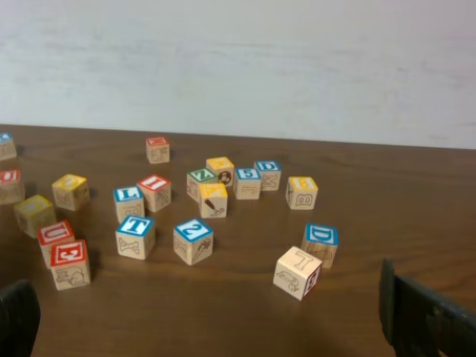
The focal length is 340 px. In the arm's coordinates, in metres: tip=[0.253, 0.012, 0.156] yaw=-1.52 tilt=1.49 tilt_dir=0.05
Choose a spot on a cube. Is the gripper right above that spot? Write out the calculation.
Cube: pixel (136, 232)
Where the gripper would land: below the picture
Error right in the picture ≈ -0.068 m
Error up in the picture ≈ 0.202 m
Picture right, in the arm's axes = (cos(yaw), sin(yaw)) = (cos(-1.52), sin(-1.52)) = (0.051, -0.999)
Picture up, in the arm's axes = (-sin(yaw), cos(yaw)) = (0.999, 0.051)
Move = error right × picture right + error up × picture up = -0.068 × (0.051, -0.999) + 0.202 × (0.999, 0.051) = (0.198, 0.078) m
Target = tip + move = (0.253, 0.012) + (0.198, 0.078) = (0.451, 0.090) m
Length of the move = √(0.198² + 0.078²) = 0.213 m
Lined up (within 0.02 m)? 0.213 ≥ 0.02, so no
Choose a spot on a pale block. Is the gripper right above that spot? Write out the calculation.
Pale block: pixel (301, 187)
Where the gripper would land: below the picture
Error right in the picture ≈ 0.116 m
Error up in the picture ≈ 0.299 m
Picture right, in the arm's axes = (cos(yaw), sin(yaw)) = (cos(-1.52), sin(-1.52)) = (0.051, -0.999)
Picture up, in the arm's axes = (-sin(yaw), cos(yaw)) = (0.999, 0.051)
Move = error right × picture right + error up × picture up = 0.116 × (0.051, -0.999) + 0.299 × (0.999, 0.051) = (0.305, -0.101) m
Target = tip + move = (0.253, 0.012) + (0.305, -0.101) = (0.558, -0.089) m
Length of the move = √(0.305² + (-0.101)²) = 0.321 m
Lined up (within 0.02 m)? 0.321 ≥ 0.02, so no
